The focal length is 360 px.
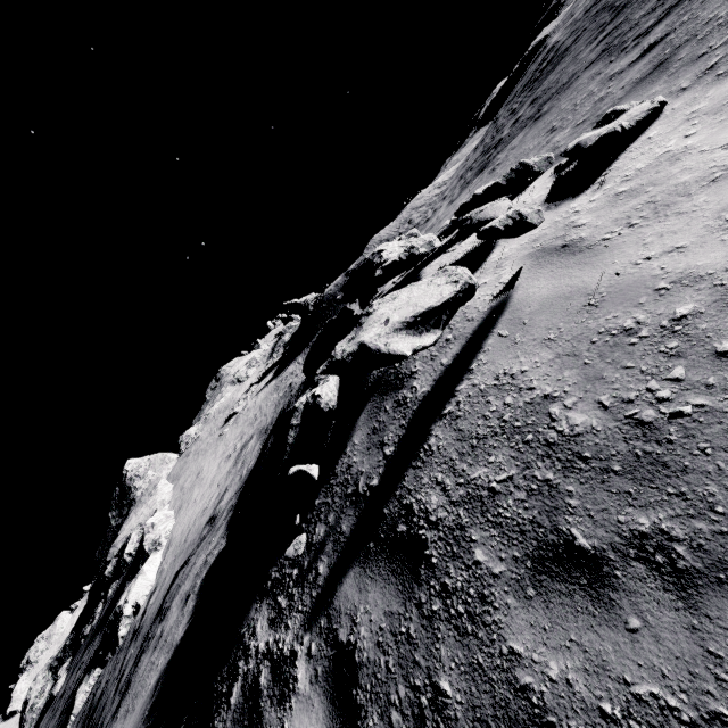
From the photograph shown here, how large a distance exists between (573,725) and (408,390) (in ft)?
9.85

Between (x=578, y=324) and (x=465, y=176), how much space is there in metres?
17.2

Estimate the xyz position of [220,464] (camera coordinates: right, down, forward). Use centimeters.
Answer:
(-1132, 792, 2864)

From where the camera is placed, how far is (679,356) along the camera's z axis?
6.64 feet

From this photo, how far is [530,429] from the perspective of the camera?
2.58 meters

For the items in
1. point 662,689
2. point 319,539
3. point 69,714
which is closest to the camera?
point 662,689

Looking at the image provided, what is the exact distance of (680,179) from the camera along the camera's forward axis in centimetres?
297

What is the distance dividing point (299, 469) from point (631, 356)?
257 cm

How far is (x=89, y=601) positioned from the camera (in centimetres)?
3303

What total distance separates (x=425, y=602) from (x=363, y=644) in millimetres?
711

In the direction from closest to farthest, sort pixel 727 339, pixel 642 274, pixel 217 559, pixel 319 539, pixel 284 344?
pixel 727 339, pixel 642 274, pixel 319 539, pixel 217 559, pixel 284 344

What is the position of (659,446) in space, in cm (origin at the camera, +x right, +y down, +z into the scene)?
(153, 43, 188)

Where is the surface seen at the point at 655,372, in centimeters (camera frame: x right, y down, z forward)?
(167, 5, 208)

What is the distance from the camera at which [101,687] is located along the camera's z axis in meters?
17.3

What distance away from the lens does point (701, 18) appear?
4.82 m

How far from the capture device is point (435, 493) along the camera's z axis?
3016mm

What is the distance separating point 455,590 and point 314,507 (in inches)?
100

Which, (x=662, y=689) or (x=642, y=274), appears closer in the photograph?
(x=662, y=689)

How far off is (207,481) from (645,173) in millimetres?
30293

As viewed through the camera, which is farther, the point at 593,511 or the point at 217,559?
the point at 217,559

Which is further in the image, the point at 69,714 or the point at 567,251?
the point at 69,714

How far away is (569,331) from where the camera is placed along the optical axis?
2775 mm

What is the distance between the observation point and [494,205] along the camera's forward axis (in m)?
5.19
